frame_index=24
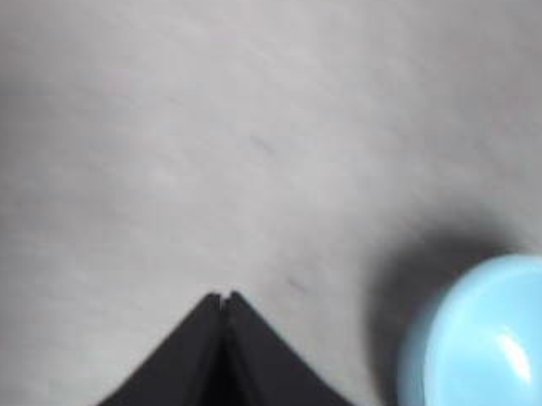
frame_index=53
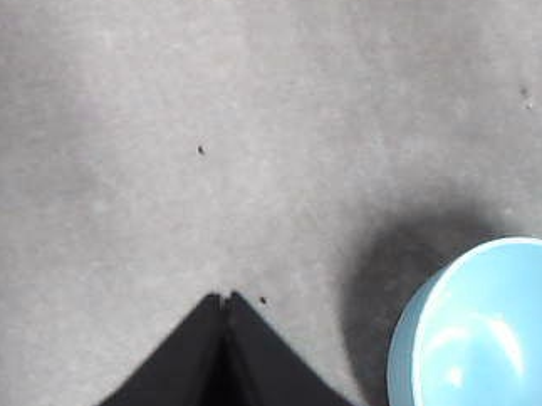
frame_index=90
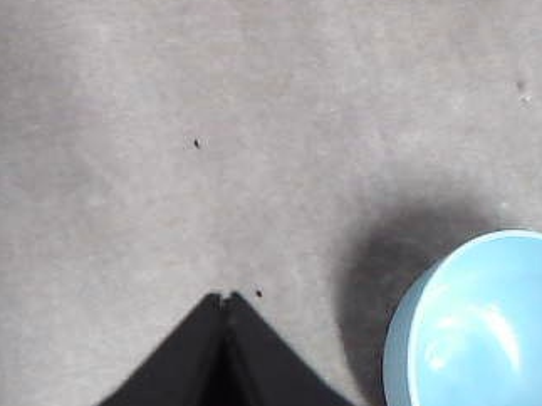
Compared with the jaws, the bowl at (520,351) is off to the right.
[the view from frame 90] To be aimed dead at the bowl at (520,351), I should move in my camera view down.
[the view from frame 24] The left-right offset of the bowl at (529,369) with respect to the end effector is 15.5 cm to the right.
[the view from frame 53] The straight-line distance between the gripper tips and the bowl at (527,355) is 28.9 cm.
